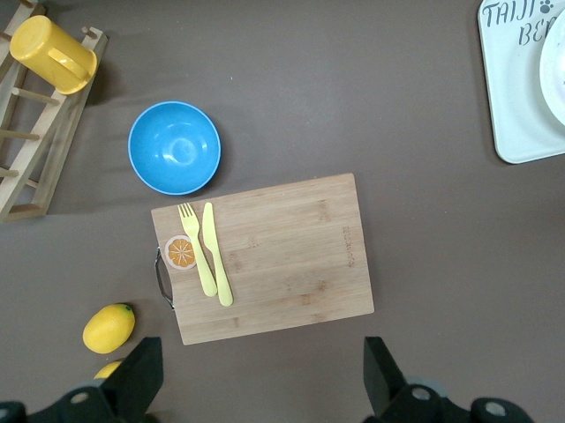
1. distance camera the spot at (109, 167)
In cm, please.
Looks like 55.0 cm.
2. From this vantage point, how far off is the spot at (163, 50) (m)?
0.526 m from the camera.
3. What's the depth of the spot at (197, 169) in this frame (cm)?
About 53.4 cm.
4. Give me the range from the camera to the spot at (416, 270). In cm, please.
I'd say 57.6 cm.
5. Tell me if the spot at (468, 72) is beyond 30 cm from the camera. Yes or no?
Yes.
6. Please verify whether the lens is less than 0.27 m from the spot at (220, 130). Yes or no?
No.
